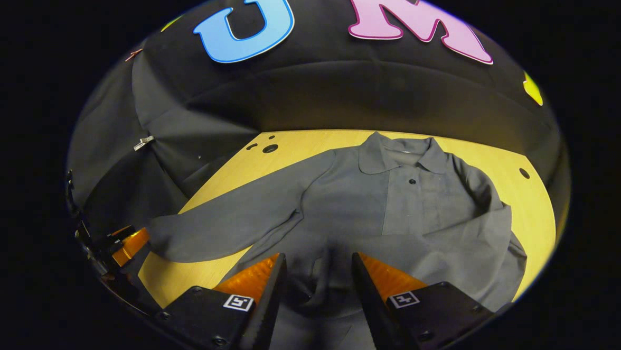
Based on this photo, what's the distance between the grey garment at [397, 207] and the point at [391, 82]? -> Somewhere around 32.4 cm.
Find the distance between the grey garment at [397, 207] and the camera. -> I'd say 25.9 cm.
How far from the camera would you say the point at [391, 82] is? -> Maybe 31.5 cm.
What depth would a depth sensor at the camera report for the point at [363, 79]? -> Depth: 33.4 cm.
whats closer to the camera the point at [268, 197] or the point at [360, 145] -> The point at [268, 197] is the nearer one.
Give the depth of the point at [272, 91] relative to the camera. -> The point at [272, 91] sits about 42.3 cm away.
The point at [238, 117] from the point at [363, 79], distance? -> approx 43.9 cm
